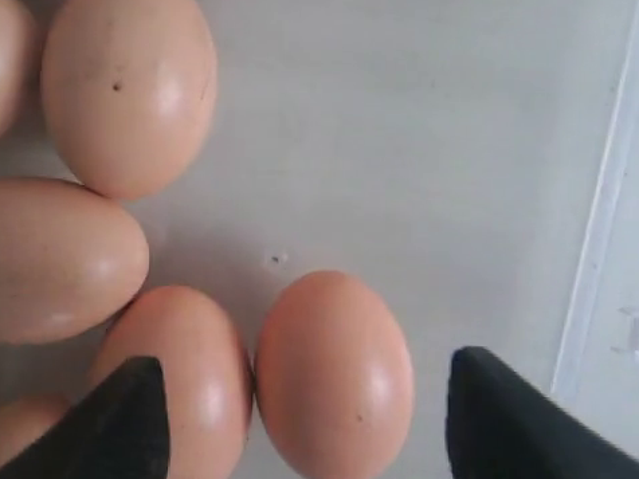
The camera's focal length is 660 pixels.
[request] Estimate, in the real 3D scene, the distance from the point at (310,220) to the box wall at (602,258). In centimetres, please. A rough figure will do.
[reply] 10 cm
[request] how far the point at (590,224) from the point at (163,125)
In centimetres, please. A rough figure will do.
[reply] 14 cm
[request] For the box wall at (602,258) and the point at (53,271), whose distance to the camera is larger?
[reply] The box wall at (602,258)
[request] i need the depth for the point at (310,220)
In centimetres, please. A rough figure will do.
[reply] 20 cm
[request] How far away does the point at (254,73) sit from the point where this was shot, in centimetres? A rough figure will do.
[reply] 19 cm
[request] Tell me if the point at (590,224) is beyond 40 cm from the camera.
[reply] Nope
